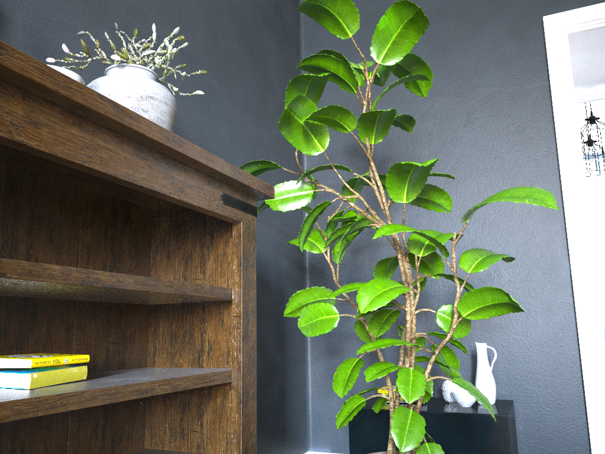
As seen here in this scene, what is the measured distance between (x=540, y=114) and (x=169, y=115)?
2.03 m

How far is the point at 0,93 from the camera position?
855mm

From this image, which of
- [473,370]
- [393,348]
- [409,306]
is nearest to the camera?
[409,306]

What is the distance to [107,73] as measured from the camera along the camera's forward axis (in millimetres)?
1375

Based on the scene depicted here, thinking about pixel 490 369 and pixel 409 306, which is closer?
pixel 409 306

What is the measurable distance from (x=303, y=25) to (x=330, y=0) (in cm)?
151

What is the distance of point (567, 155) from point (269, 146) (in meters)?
1.47

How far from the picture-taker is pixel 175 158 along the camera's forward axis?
126 centimetres

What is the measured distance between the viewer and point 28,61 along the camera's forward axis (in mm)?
856

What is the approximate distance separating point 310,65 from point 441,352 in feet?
3.64

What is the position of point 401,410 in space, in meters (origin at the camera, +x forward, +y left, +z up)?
(1.48, -0.28, -0.49)

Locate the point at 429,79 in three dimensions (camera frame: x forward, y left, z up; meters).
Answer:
(1.79, -0.43, 0.53)

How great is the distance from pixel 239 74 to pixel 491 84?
133 centimetres

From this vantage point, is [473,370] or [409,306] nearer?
[409,306]

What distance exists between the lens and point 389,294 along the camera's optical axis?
1.50 meters

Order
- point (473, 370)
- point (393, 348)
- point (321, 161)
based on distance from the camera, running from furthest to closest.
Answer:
point (321, 161)
point (393, 348)
point (473, 370)

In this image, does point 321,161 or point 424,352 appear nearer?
point 424,352

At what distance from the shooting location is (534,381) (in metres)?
2.46

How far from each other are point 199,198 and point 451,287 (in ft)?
5.65

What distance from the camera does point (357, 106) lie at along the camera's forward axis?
3.06 metres

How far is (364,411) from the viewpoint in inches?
87.9

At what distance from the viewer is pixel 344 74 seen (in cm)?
191

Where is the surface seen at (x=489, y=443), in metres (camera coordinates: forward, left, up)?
(2.02, -0.72, -0.80)
